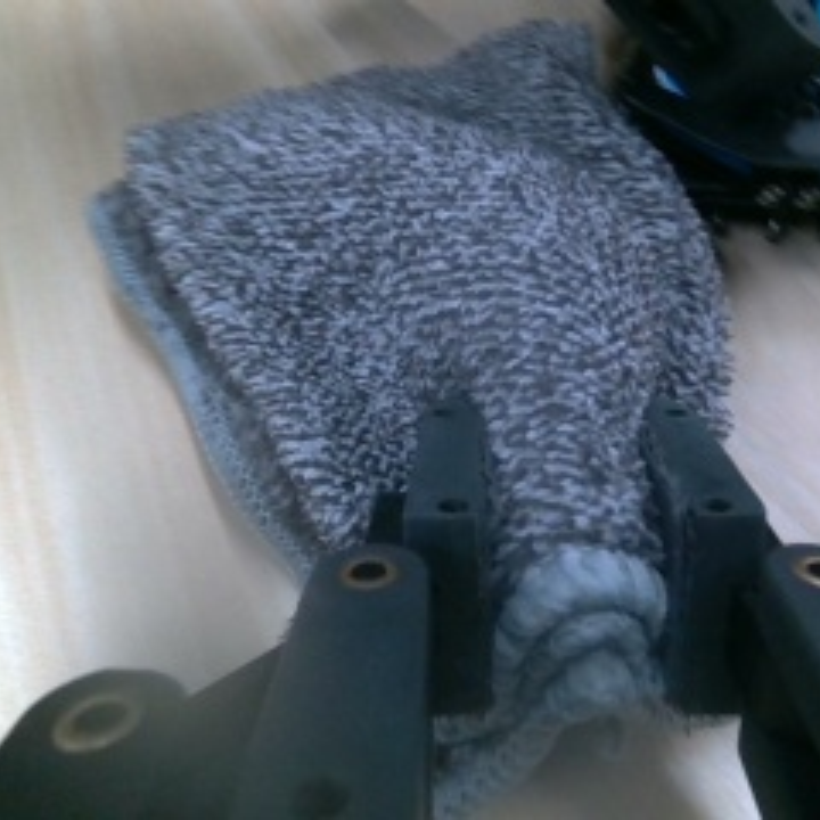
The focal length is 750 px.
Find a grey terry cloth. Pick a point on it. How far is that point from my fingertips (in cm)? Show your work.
Where the fingertips would meet: pixel (549, 452), depth ≈ 11.2 cm
Grey terry cloth: pixel (418, 257), depth ≈ 10.2 cm
Ahead = object depth - fingertip depth = 10.2 - 11.2 = -1.0 cm
Right of the fingertips ≈ -1.9 cm
Down from the fingertips ≈ -2.7 cm
Total distance = sqrt(ahead^2 + right^2 + down^2) = sqrt((-1.0)^2 + (-1.9)^2 + (-2.7)^2) = 3.4 cm
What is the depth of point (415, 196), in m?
0.11
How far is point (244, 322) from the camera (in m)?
0.10
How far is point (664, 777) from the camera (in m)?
0.10
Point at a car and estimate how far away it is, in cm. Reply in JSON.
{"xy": [811, 87], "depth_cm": 13.8}
